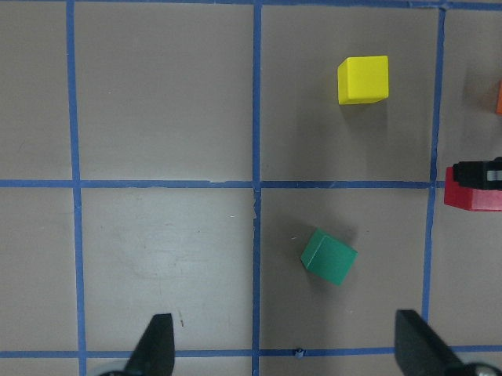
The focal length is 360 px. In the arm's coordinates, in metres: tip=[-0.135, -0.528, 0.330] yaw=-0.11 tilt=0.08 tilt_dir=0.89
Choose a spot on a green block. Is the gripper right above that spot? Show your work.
Green block: at (326, 258)
Spot straight below the gripper: (253, 220)
Offset right in the picture ≈ 0.087 m
Offset up in the picture ≈ -0.044 m
Picture right, in the arm's axes = (cos(yaw), sin(yaw)) = (cos(-0.11), sin(-0.11)) = (0.994, -0.110)
Picture up, in the arm's axes = (-sin(yaw), cos(yaw)) = (0.110, 0.994)
Move = offset right × picture right + offset up × picture up = 0.087 × (0.994, -0.110) + (-0.044) × (0.110, 0.994) = (0.082, -0.053) m
Goal = tip + move = (-0.135, -0.528) + (0.082, -0.053) = (-0.053, -0.581) m
Length of the move = √(0.082² + (-0.053)²) = 0.098 m
Lined up (within 0.02 m)? 0.098 ≥ 0.02, so no
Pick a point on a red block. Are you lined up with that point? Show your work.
Red block: at (469, 199)
Spot straight below the gripper: (253, 220)
Offset right in the picture ≈ 0.242 m
Offset up in the picture ≈ 0.029 m
Picture right, in the arm's axes = (cos(yaw), sin(yaw)) = (cos(-0.11), sin(-0.11)) = (0.994, -0.110)
Picture up, in the arm's axes = (-sin(yaw), cos(yaw)) = (0.110, 0.994)
Move = offset right × picture right + offset up × picture up = 0.242 × (0.994, -0.110) + 0.029 × (0.110, 0.994) = (0.244, 0.002) m
Goal = tip + move = (-0.135, -0.528) + (0.244, 0.002) = (0.109, -0.526) m
Length of the move = √(0.244² + 0.002²) = 0.244 m
Lined up (within 0.02 m)? 0.244 ≥ 0.02, so no
